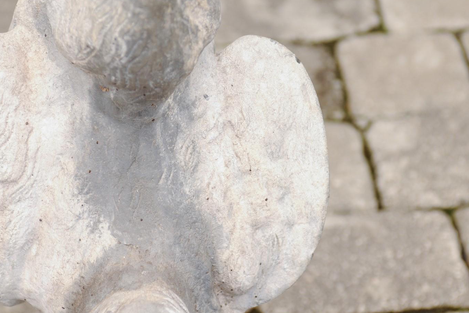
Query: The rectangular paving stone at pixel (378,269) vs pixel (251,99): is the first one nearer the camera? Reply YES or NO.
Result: NO
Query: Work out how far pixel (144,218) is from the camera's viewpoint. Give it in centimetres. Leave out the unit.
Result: 65.7
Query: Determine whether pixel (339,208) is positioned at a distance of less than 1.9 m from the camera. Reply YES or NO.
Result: YES
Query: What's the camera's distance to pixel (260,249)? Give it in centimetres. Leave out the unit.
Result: 66.9
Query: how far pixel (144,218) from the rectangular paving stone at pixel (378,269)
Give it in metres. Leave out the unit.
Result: 0.379
